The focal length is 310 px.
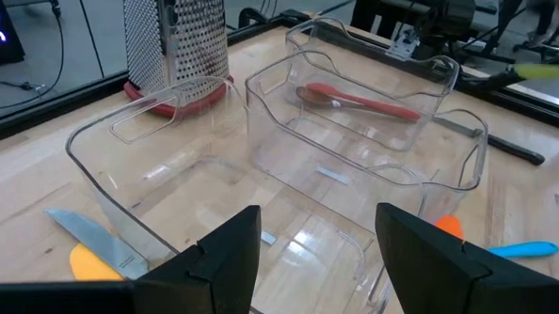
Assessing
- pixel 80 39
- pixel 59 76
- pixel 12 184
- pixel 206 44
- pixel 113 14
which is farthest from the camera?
pixel 113 14

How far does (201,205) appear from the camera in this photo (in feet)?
1.115

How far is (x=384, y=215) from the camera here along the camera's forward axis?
0.097 metres

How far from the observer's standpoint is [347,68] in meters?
0.679

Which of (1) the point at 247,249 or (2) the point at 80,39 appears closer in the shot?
(1) the point at 247,249

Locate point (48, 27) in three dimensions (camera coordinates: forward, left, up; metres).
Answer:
(2.579, 1.923, 1.077)

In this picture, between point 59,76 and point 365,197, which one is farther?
point 59,76

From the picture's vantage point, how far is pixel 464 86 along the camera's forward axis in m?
0.671

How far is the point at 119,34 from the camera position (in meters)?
2.681

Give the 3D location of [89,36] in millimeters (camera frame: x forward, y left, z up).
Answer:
(2565, 1575, 1005)

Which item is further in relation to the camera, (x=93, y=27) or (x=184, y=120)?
(x=93, y=27)

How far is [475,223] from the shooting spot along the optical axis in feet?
1.239

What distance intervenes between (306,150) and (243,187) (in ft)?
0.383

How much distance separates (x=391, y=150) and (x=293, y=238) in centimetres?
23.3

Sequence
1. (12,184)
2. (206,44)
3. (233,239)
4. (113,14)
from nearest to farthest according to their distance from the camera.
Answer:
(233,239) < (12,184) < (206,44) < (113,14)

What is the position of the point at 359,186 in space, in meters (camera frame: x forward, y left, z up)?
(0.397, -0.104, -0.039)

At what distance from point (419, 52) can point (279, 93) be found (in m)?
0.383

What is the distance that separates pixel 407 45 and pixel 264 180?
0.590 m

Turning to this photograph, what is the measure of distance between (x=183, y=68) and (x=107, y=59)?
91.69 inches

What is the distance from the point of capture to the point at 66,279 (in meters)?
0.261

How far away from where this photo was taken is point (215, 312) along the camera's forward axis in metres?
0.063

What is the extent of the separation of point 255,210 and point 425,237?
0.169 feet

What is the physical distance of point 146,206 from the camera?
0.329m
